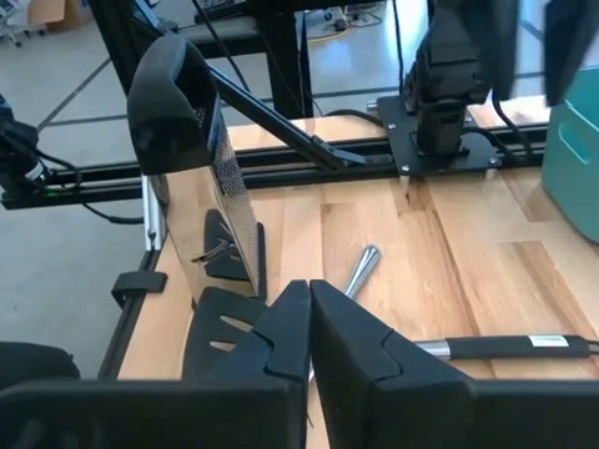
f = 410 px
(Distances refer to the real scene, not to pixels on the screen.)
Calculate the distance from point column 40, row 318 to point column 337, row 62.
roughly 252.6 cm
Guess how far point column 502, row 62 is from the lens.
roughly 24.1 cm
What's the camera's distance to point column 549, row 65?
roughly 25.6 cm
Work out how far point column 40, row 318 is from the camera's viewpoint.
roughly 146.9 cm
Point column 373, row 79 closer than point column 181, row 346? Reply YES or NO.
NO
